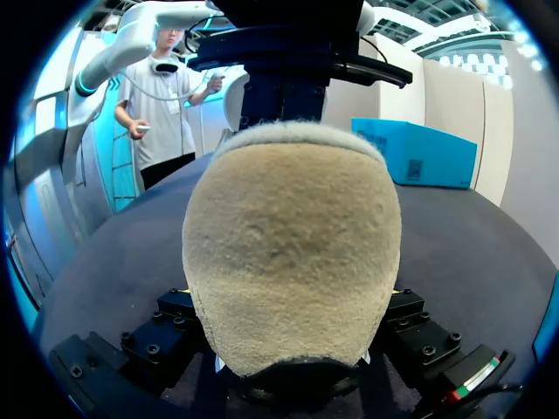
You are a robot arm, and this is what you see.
the spot at 177,216 depth:
25.8 cm
farther one between the spot at 409,167 and the spot at 290,192:
the spot at 409,167
sensor-to-spot at 205,158 distance:
68.2 cm
depth reading for the spot at 383,123:
38.0 cm
